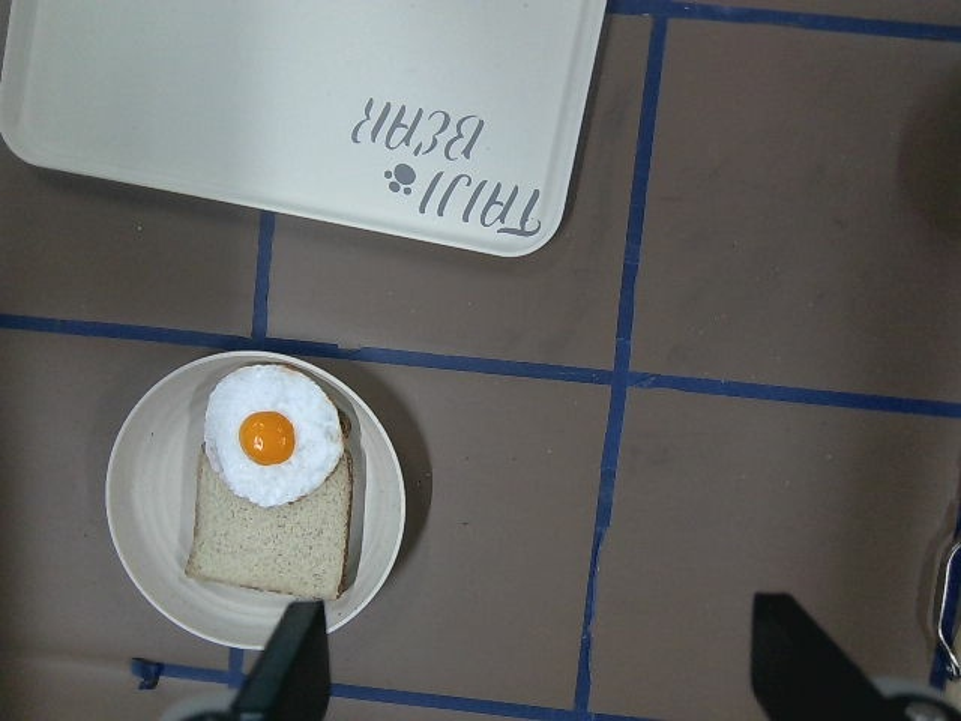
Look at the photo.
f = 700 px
In the photo, the bread is found to the left of the gripper.
Ignoring sideways offset, the bread is ahead of the fingertips along the tool axis by 29.6 cm.
